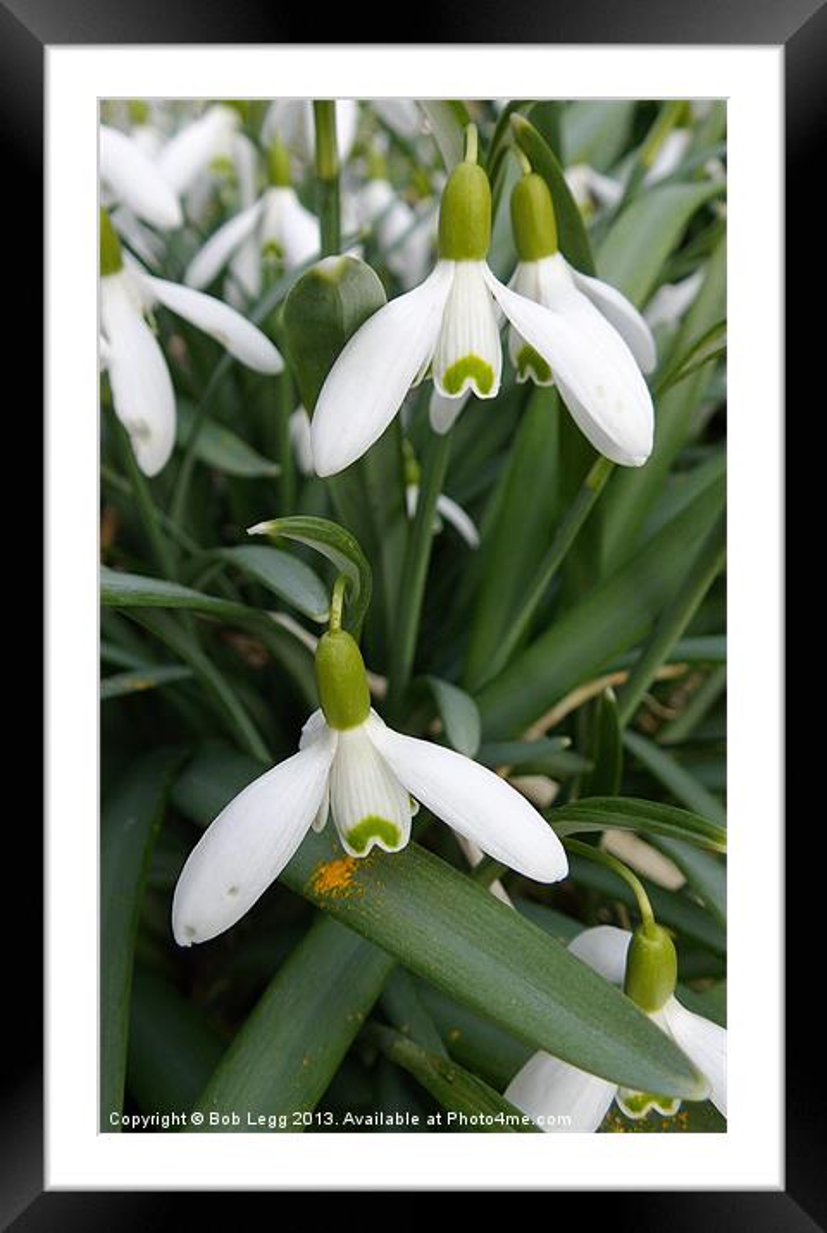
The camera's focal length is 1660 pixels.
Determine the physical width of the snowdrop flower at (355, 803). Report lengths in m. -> 0.033 m
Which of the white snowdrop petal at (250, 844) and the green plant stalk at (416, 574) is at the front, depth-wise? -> The white snowdrop petal, it seems.
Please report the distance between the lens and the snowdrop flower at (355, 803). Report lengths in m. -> Somewhere near 0.161 m.
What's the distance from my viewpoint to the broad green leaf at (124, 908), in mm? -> 191 mm, roughly.
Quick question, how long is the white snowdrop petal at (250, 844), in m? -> It measures roughly 0.025 m.
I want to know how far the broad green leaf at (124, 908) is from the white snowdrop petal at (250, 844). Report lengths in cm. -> Roughly 3.8 cm in a straight line.
